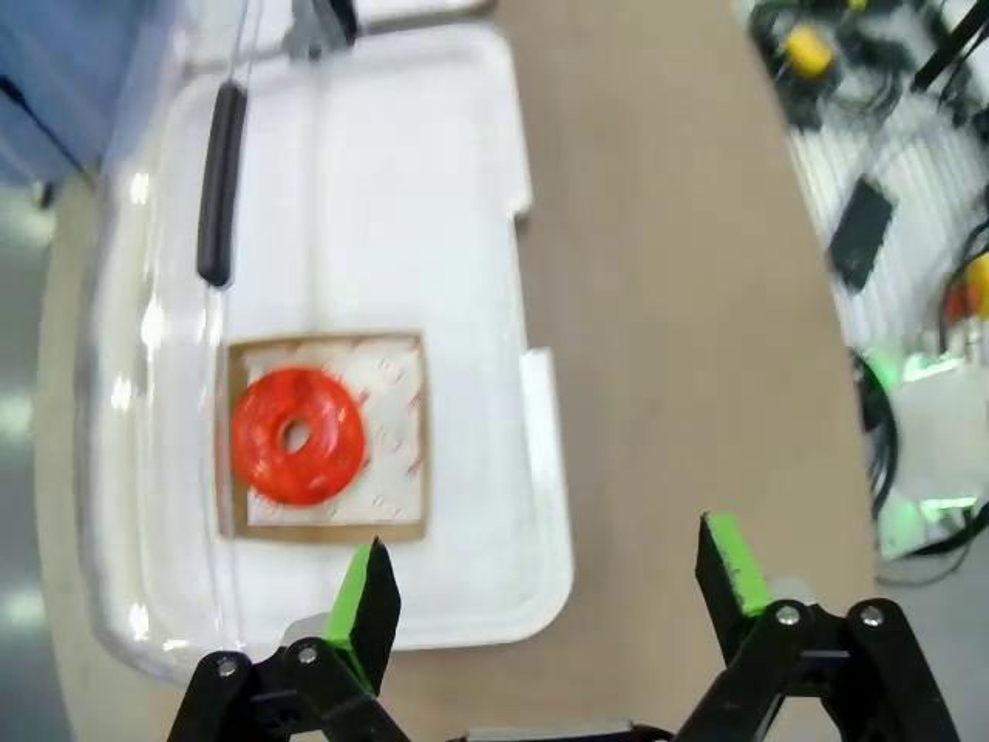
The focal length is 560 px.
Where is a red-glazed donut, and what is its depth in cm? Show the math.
Position in the image: (311, 475)
Opposite edges: (299, 368), (299, 506)
Size in the image = 506 - 368 = 138 px
Physical size ≈ 8.8 cm
Distance = focal length × physical size / size in the image = 560 × 8.8 / 138 = 35.7 cm
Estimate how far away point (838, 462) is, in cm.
36.8
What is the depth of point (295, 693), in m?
0.09
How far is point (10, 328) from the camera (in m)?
0.42
